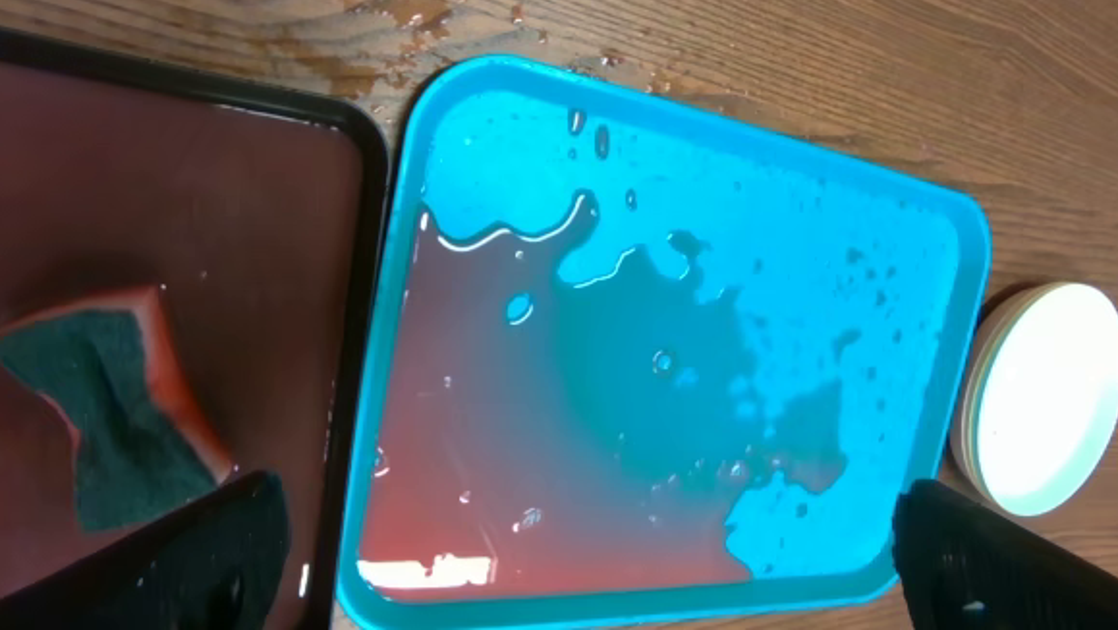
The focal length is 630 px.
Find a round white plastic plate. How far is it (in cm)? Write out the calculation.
Location: (1057, 372)
Endpoints: (1026, 514), (1071, 285)
Span in the image = √((1071 − 1026)² + (514 − 285)²) = 233 px
Actual span ≈ 19.0 cm
Depth = focal length × actual span ÷ span in the image = 630 × 19.0 ÷ 233 = 51.4 cm
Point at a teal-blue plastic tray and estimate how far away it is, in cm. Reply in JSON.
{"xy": [678, 290], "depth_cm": 36.9}
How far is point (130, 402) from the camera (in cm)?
25.0
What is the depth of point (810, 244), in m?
0.401
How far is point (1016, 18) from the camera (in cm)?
44.6
